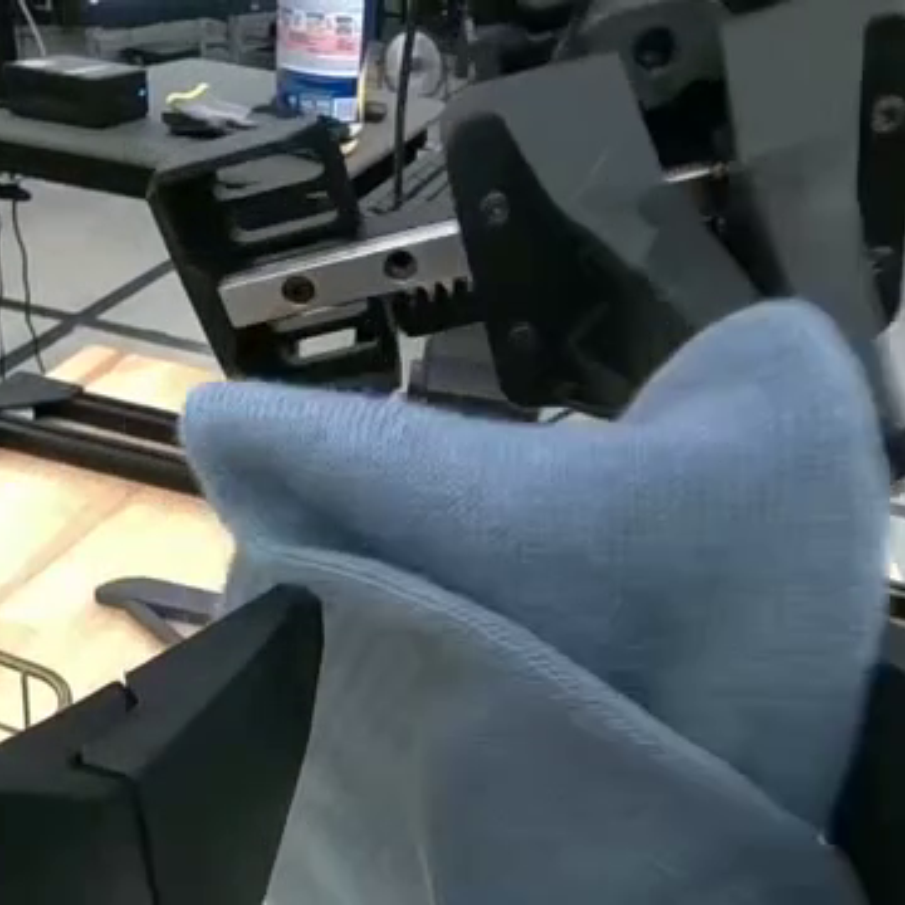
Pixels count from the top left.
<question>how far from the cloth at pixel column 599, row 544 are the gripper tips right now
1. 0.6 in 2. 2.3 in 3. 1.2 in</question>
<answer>3.</answer>
